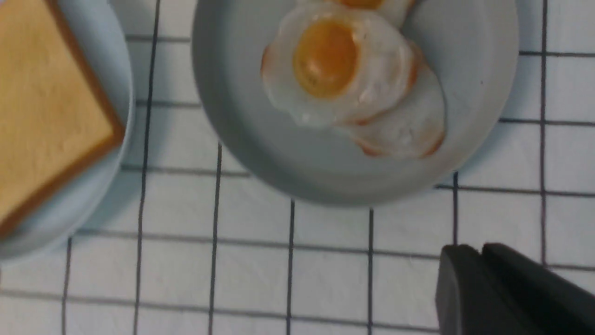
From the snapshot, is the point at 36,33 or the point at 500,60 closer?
the point at 500,60

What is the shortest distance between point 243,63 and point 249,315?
0.162 meters

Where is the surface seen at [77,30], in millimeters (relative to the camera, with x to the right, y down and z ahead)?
(-154, -98, 285)

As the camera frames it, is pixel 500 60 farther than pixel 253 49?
No

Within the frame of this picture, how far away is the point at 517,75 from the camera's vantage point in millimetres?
258

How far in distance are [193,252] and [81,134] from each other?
0.101 meters

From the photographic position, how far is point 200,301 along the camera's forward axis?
0.887ft

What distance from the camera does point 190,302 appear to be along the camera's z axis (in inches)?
10.68

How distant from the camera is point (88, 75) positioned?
0.270 meters

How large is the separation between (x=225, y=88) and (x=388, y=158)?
113mm

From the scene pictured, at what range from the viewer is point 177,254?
0.274 m

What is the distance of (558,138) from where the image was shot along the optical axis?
252 mm

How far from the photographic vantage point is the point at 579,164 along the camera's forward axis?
249 millimetres

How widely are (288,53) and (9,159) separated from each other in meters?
0.187

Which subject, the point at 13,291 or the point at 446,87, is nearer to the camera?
the point at 446,87

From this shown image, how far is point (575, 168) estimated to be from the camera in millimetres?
249

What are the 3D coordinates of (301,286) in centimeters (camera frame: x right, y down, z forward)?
(-0.3, 7.0, 26.3)

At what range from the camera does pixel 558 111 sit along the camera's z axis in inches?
9.97

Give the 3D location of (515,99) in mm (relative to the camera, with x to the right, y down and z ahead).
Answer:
(127, -46, 257)

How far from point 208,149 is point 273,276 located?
92 millimetres

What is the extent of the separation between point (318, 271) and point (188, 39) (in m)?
0.175
